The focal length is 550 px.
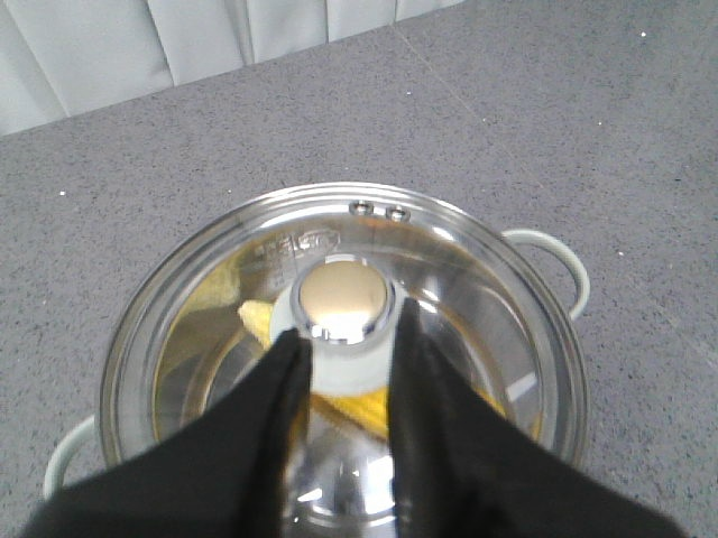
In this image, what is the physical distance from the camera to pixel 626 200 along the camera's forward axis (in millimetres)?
524

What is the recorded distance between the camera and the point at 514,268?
1.041 ft

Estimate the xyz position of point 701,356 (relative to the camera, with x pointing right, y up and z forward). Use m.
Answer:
(0.263, -0.087, 0.428)

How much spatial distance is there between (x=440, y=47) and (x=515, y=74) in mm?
98

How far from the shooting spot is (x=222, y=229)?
1.070 feet

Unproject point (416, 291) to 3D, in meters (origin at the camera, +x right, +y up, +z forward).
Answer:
(0.037, -0.031, 0.355)

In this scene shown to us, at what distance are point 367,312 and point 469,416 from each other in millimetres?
143

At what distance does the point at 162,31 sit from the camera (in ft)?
1.860

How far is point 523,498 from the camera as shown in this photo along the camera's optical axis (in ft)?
0.211

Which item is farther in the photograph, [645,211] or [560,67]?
[560,67]

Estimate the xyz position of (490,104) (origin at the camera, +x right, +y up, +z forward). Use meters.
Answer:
(0.144, 0.154, 0.608)

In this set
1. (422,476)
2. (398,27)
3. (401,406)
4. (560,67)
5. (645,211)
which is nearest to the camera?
(422,476)

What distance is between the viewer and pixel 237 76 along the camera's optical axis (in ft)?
2.089

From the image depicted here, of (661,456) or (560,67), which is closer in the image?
(661,456)

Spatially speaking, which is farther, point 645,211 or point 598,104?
point 598,104

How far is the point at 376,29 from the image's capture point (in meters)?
0.693

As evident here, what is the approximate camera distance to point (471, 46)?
2.203 ft

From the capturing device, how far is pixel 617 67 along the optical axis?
646 mm

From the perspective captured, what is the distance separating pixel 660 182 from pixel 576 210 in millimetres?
96

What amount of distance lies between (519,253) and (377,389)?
12.6 cm

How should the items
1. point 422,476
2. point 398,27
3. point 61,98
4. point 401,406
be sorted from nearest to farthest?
point 422,476 < point 401,406 < point 61,98 < point 398,27

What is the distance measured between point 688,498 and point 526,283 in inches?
7.86

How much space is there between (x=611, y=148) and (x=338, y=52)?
12.95 inches
